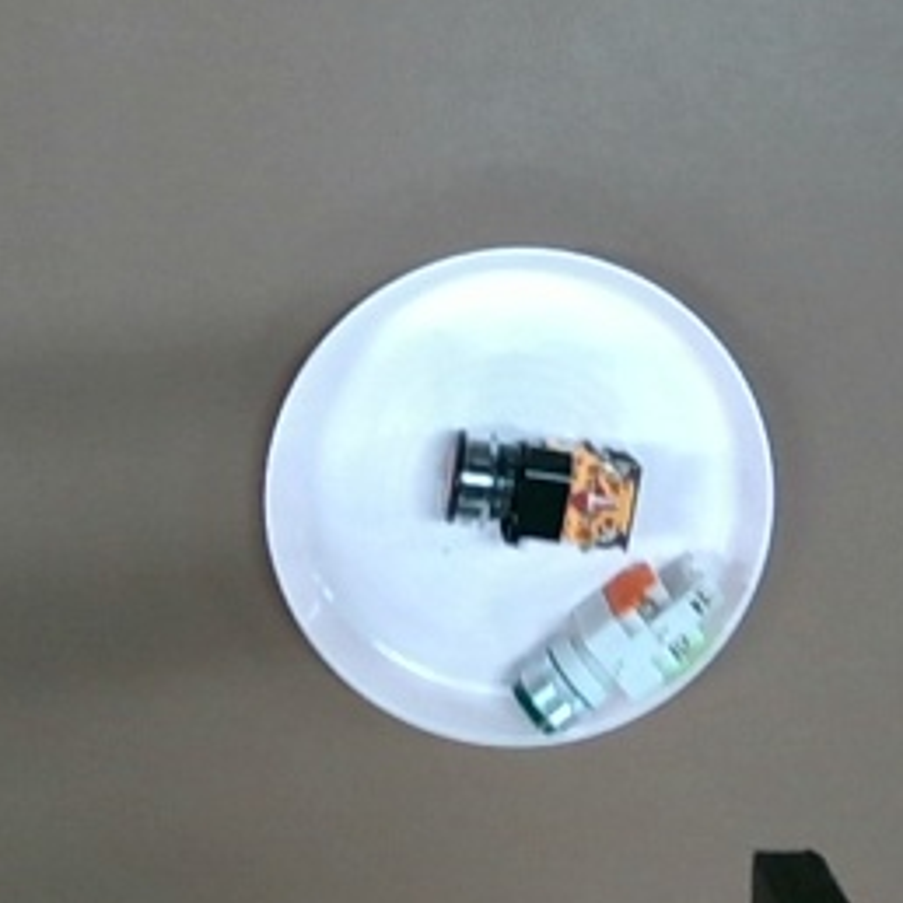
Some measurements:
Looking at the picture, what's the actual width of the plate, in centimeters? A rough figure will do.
19 cm
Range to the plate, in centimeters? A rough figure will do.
It's about 50 cm away.
